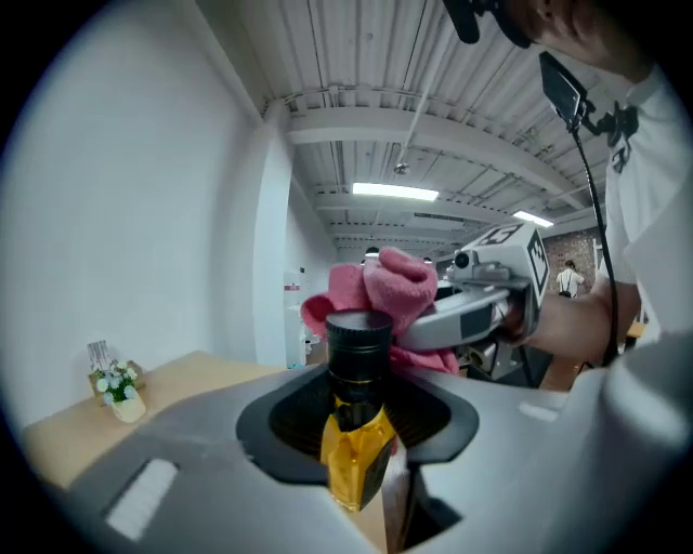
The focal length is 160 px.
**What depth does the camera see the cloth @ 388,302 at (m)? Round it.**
0.1

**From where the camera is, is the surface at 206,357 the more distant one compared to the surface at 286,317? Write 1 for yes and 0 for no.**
0

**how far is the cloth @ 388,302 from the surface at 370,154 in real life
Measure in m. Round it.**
2.6

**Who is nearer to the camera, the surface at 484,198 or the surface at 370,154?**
surface at 370,154

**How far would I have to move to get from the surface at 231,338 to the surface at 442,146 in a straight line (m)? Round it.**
2.6

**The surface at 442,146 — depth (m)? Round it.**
1.3

